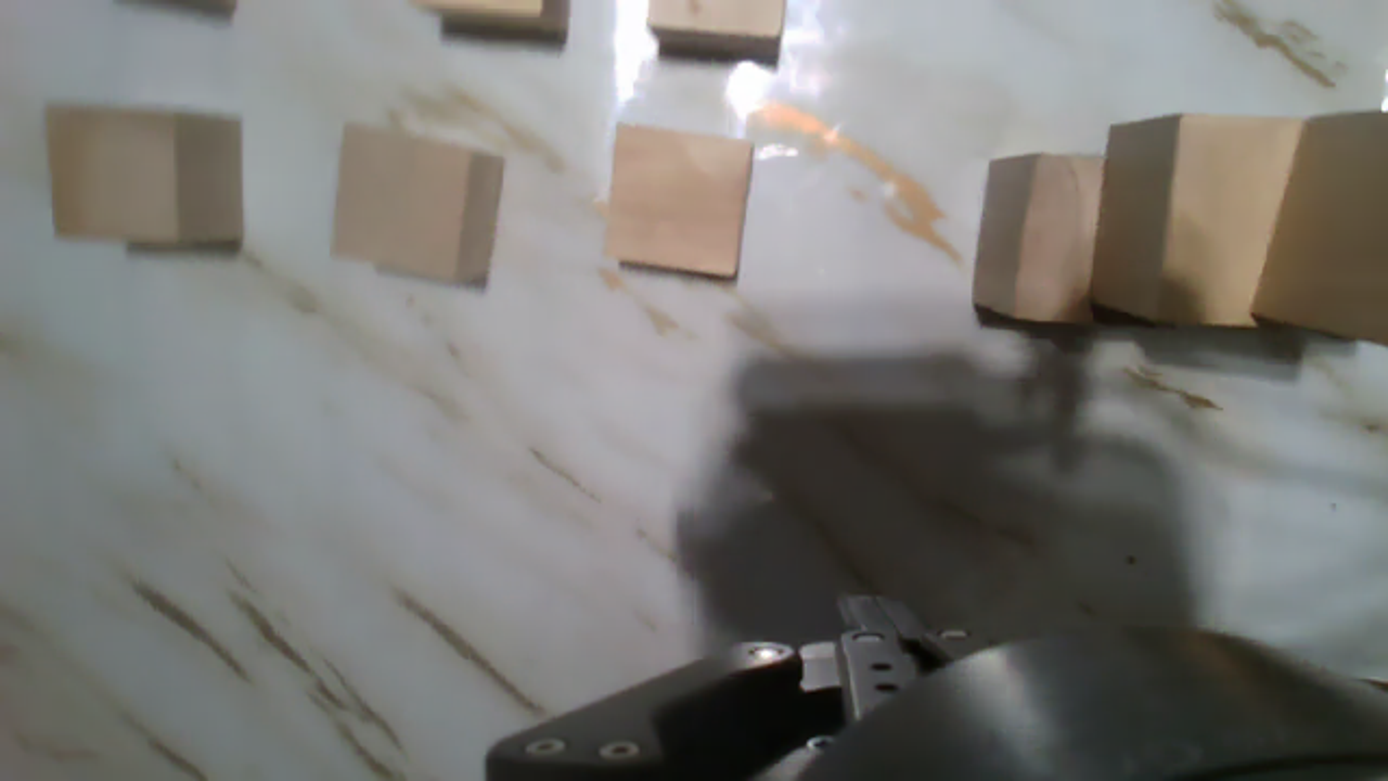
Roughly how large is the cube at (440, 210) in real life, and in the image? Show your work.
Physical size ≈ 6.1 cm
Edge pixels: (340, 192), (496, 220)
Size in the image = sqrt((496 - 340)^2 + (220 - 192)^2) = 158 px
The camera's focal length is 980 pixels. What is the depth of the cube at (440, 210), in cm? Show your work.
Distance from the camera = focal length * physical size / size in the image = 980 * 6.1 / 158 = 37.8 cm
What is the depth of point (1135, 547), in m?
0.429
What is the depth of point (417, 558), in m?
0.444
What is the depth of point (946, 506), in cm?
42.9
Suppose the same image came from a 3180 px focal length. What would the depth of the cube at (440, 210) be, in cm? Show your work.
Distance from the camera = focal length * physical size / size in the image = 3180 * 6.1 / 158 = 122.8 cm
